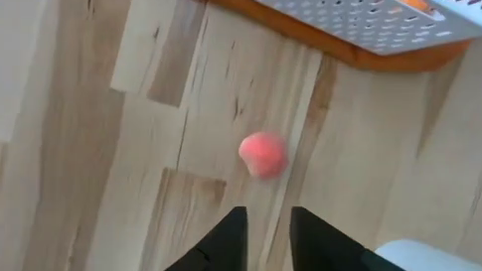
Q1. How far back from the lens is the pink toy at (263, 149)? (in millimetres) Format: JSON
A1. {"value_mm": 211}

